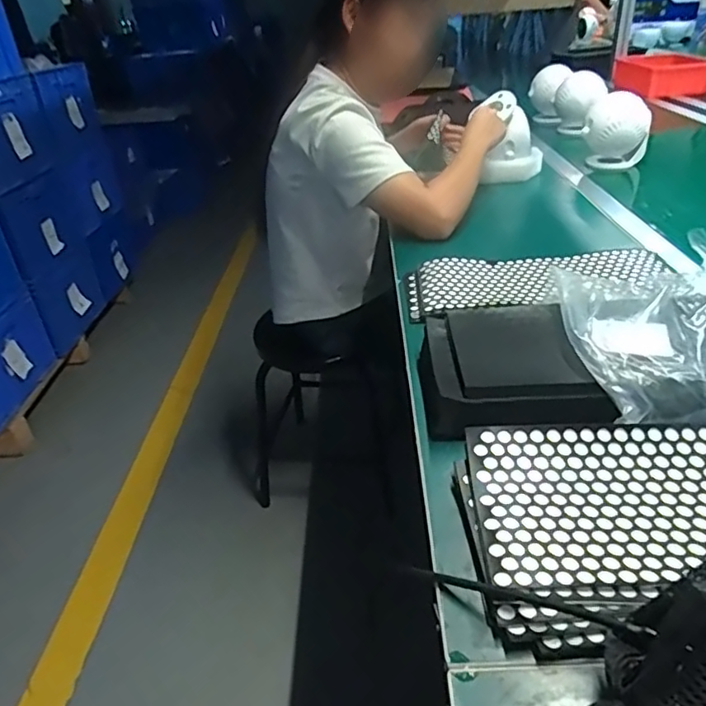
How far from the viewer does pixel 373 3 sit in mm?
896

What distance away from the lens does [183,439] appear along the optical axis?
1621 mm

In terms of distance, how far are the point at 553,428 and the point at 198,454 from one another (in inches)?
50.91

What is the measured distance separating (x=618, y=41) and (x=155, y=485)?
6.564 ft

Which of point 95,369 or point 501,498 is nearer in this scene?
point 501,498

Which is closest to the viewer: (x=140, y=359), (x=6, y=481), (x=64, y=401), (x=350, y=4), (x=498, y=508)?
(x=498, y=508)

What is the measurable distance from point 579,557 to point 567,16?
2506 millimetres

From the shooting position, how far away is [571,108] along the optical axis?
1348mm

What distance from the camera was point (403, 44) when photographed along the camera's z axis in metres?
0.930

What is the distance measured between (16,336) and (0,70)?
0.764m

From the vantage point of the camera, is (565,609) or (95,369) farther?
(95,369)

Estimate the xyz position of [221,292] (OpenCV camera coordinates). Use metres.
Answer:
(-0.529, -0.244, 2.244)

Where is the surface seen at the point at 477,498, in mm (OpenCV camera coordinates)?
(92, 107, 408)

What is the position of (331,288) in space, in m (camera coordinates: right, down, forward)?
(-0.041, -0.127, 1.094)

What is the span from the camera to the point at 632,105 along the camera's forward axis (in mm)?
1035

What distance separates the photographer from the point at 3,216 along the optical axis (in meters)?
1.580

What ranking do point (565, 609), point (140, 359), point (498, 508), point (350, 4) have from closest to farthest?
point (565, 609), point (498, 508), point (350, 4), point (140, 359)

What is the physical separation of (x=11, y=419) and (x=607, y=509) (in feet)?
5.500

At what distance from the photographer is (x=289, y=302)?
1.127 meters

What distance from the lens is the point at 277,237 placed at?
109.4 cm

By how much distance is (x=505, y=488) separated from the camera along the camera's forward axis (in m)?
0.413

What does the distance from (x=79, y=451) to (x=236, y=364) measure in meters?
0.605

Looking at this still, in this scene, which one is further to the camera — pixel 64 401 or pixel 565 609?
pixel 64 401
